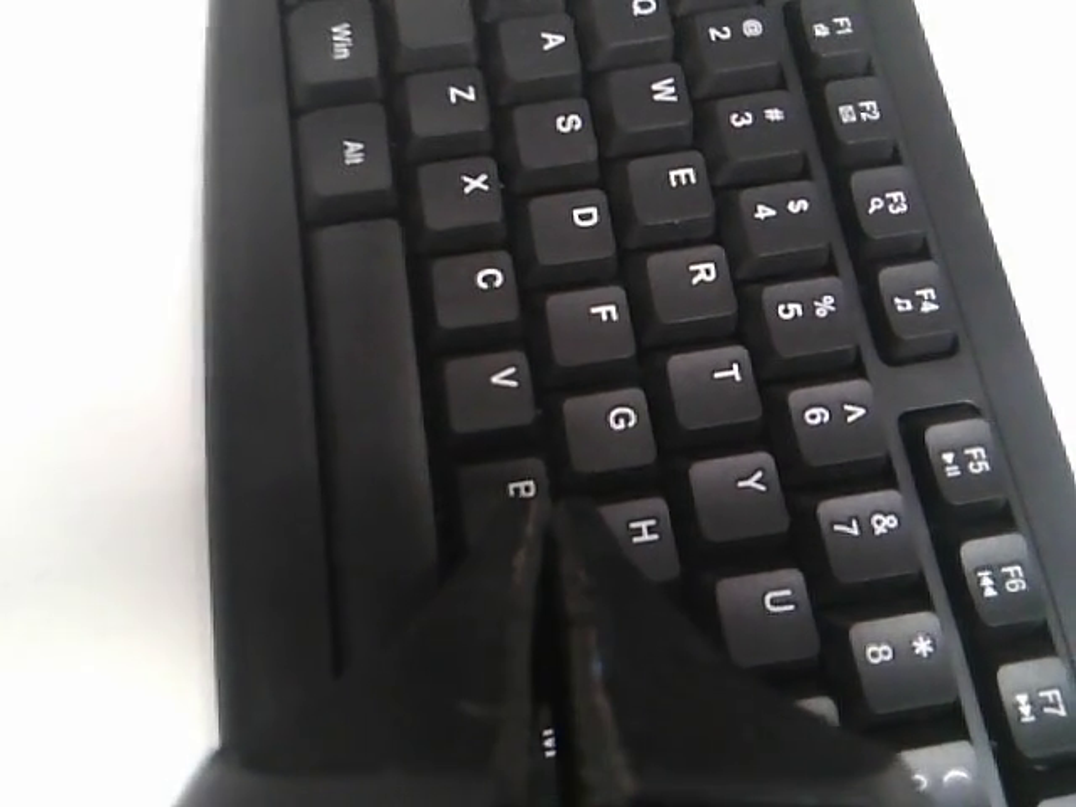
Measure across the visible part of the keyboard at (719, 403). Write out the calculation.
Physical size ≈ 14.6 cm
Edge pixels: (209, 403), (1046, 403)
Size in the image = 1046 - 209 = 837 px
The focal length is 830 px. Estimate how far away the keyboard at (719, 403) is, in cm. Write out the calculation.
Distance = focal length × physical size / size in the image = 830 × 14.6 / 837 = 14.5 cm
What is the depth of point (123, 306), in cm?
16.1
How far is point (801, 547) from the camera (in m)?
0.14
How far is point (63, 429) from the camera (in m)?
0.15
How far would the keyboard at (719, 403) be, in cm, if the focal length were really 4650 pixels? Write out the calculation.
Distance = focal length × physical size / size in the image = 4650 × 14.6 / 837 = 81.1 cm
